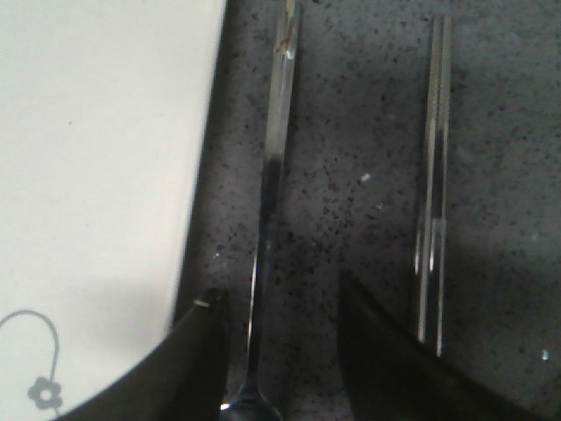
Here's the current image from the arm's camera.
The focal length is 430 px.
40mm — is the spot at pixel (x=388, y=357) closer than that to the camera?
nope

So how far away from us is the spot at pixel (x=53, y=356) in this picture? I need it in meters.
The depth is 0.151m.

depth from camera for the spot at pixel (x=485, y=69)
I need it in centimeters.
That's 16.3cm.

